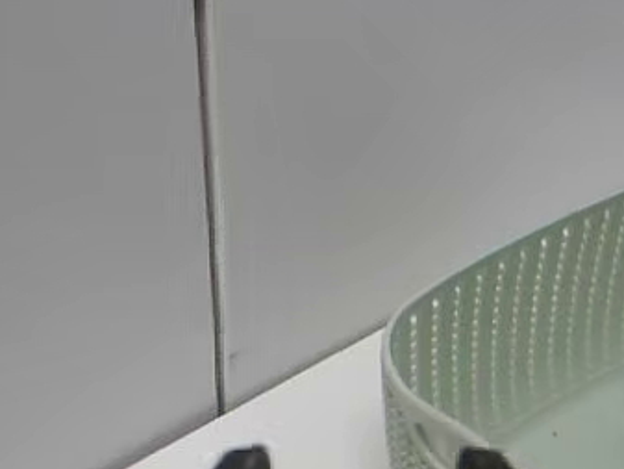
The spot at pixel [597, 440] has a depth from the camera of 0.368 meters.
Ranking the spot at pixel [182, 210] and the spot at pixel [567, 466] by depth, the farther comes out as the spot at pixel [567, 466].
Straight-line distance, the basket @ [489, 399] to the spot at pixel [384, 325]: 0.077 meters.
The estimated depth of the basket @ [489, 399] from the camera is 0.344 meters.
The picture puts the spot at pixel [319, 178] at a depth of 0.337 meters.
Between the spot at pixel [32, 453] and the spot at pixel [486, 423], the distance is 0.165 meters.
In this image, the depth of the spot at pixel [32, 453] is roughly 0.305 meters.
